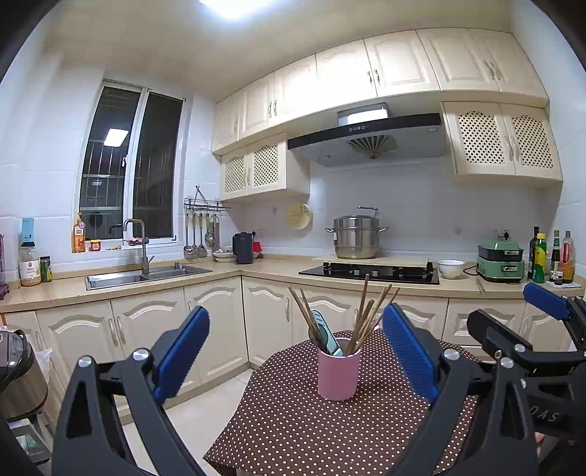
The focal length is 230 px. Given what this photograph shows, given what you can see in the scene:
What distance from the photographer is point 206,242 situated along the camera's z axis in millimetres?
1847

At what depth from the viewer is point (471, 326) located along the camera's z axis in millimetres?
103

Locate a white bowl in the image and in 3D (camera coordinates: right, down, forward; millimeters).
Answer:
(451,268), at (752, 111, 900)

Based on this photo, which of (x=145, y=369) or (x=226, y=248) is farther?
(x=226, y=248)

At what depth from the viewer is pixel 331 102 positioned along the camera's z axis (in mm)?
1164

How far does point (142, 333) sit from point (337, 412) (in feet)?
3.296

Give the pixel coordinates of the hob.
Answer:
(370, 273)

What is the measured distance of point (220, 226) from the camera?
1986 mm

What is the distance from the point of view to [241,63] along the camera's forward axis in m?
1.316

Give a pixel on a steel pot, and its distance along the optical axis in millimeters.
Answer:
(356, 237), 1224 millimeters

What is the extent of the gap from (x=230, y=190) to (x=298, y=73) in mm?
1123

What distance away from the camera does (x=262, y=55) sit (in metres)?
1.246

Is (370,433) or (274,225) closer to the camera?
(370,433)

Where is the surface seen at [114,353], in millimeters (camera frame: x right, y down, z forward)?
(-860, 512, 723)

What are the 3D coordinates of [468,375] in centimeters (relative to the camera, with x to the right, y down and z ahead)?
(6.6, 4.9, 5.6)

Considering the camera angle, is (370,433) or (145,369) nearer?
(145,369)

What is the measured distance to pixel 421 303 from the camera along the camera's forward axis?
0.841 meters

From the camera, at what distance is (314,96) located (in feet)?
4.021

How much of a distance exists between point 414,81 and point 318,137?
67.2 cm

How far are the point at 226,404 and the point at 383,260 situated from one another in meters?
1.261
